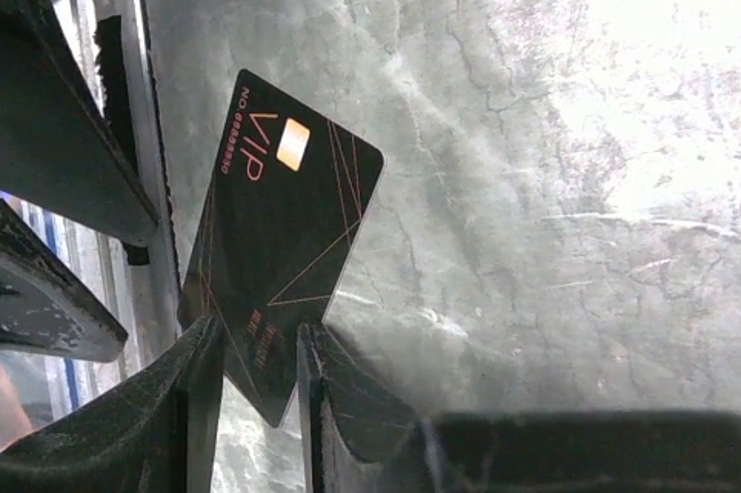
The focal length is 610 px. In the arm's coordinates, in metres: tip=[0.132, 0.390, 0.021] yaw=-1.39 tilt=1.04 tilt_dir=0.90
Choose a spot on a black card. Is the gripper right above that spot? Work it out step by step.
Black card: pixel (280, 228)
Spot straight below the gripper: (301, 316)
Error right in the image ≈ -0.008 m
Error up in the image ≈ 0.022 m
Image right, in the arm's axes = (cos(yaw), sin(yaw)) = (cos(-1.39), sin(-1.39)) = (0.180, -0.984)
Image up, in the arm's axes = (-sin(yaw), cos(yaw)) = (0.984, 0.180)
Move = error right × image right + error up × image up = -0.008 × (0.180, -0.984) + 0.022 × (0.984, 0.180) = (0.020, 0.012) m
Goal = tip + move = (0.132, 0.390) + (0.020, 0.012) = (0.152, 0.402) m
Distance to move = √(0.020² + 0.012²) = 0.023 m
Lined up (within 0.02 m)? 0.023 ≥ 0.02, so no
